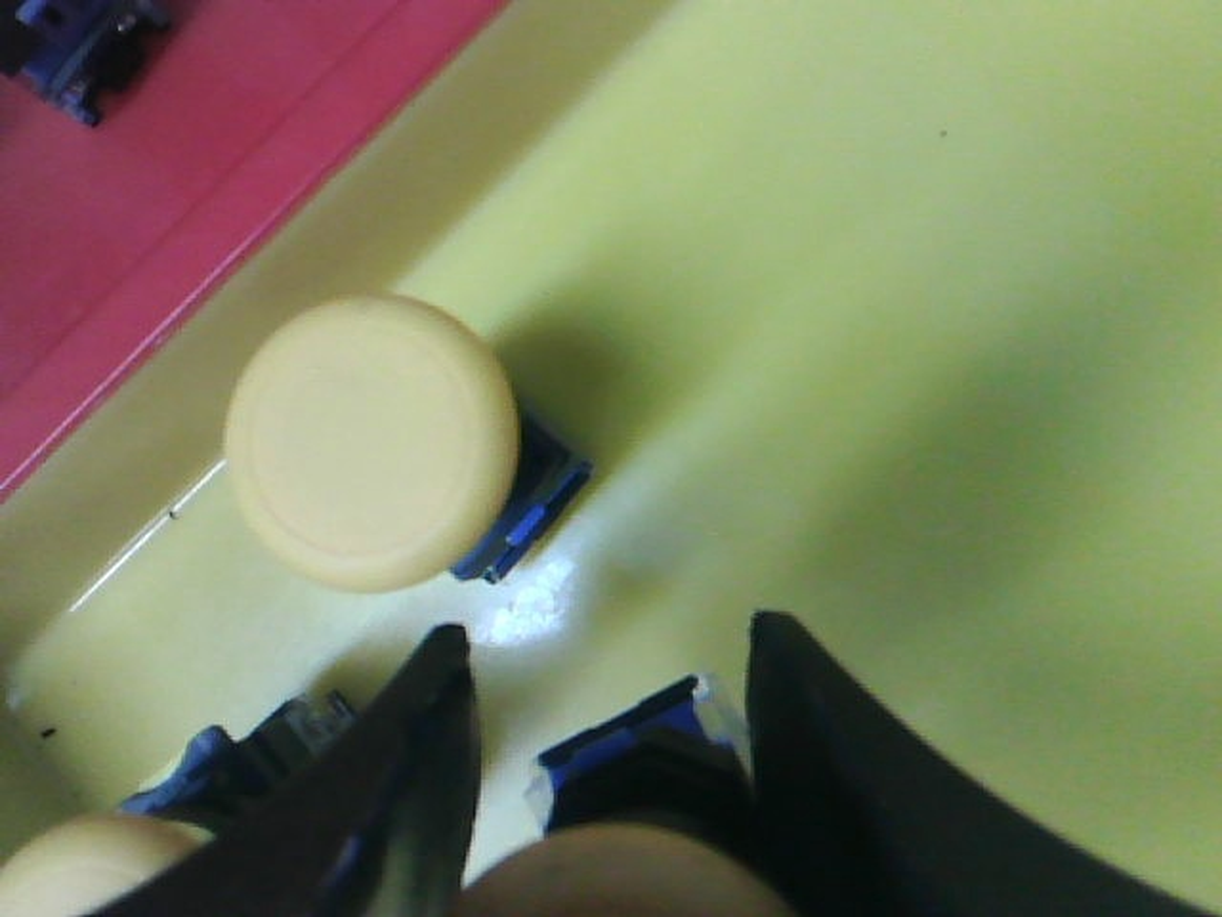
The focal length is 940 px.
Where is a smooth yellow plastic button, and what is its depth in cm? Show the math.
Location: (371, 430)
Edges: (231, 478), (515, 407)
Apparent size = sqrt((515 - 231)^2 + (478 - 407)^2) = 293 px
Real size: about 3.8 cm
Depth = focal length * real size / apparent size = 940 * 3.8 / 293 = 12.2 cm
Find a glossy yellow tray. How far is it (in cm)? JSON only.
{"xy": [854, 277], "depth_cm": 19.4}
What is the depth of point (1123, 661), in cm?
18.3
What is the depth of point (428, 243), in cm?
20.2
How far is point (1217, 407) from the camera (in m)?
0.185
